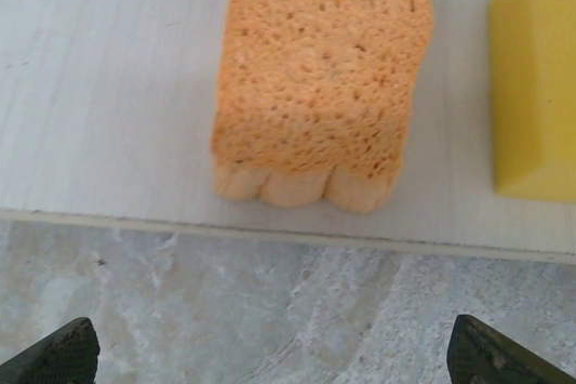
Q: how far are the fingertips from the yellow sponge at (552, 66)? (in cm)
About 12 centimeters.
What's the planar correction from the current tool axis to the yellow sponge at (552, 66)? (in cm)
9 centimeters to the right, 5 centimeters up.
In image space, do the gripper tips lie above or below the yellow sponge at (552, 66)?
Below.
